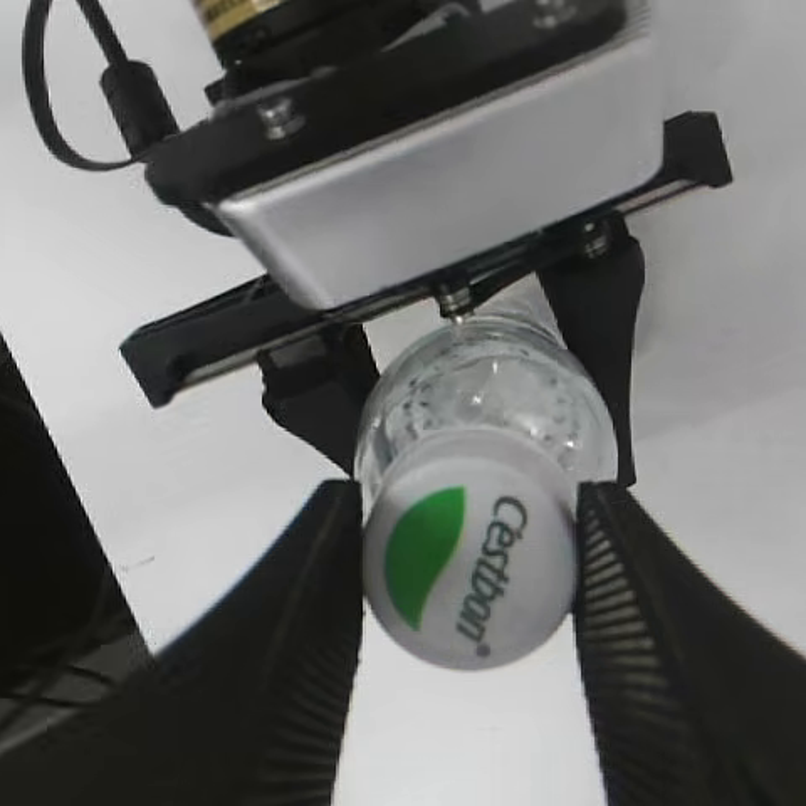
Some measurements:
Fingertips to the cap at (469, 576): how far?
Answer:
From the fingertips, the distance to the cap at (469, 576) comes to 1.5cm.
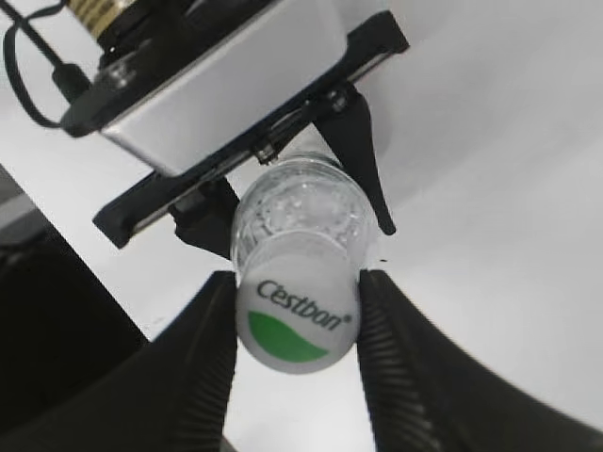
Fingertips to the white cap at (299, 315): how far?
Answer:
From the fingertips, the distance to the white cap at (299, 315) comes to 1.1cm.
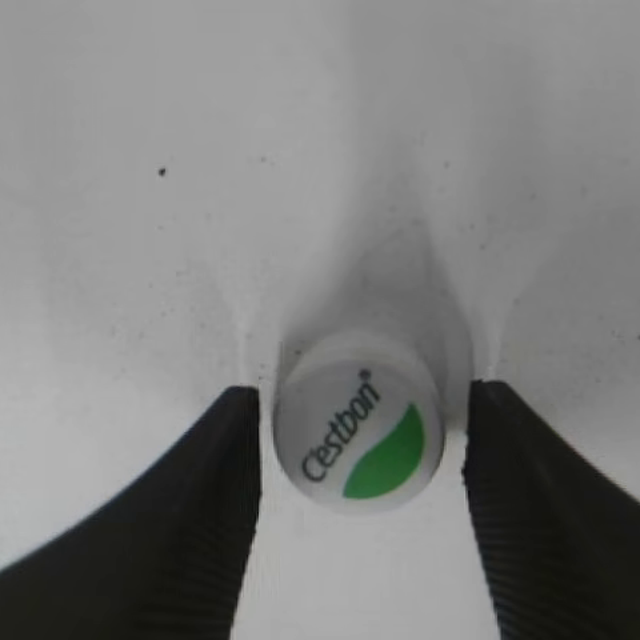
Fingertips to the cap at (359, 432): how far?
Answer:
From the fingertips, the distance to the cap at (359, 432) comes to 1.0cm.
